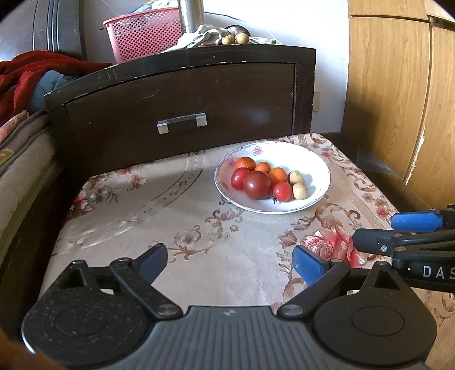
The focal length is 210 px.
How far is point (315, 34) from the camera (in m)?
0.614
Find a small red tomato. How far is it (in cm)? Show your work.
Position in the image: (239, 178)
Edges: (234, 188), (243, 167)
Apparent size = sqrt((243 - 234)^2 + (188 - 167)^2) = 23 px
Physical size ≈ 3.5 cm
Depth = focal length * physical size / apparent size = 210 * 3.5 / 23 = 32.0 cm
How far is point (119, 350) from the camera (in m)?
0.038
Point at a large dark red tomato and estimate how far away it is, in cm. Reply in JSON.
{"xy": [257, 184], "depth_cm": 29.4}
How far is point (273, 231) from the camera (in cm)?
28.0
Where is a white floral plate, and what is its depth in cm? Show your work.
Position in the image: (318, 159)
Edges: (213, 176), (330, 179)
Apparent size = sqrt((330 - 213)^2 + (179 - 176)^2) = 117 px
Physical size ≈ 18.1 cm
Depth = focal length * physical size / apparent size = 210 * 18.1 / 117 = 32.5 cm
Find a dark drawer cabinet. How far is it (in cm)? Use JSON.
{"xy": [182, 94], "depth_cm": 34.3}
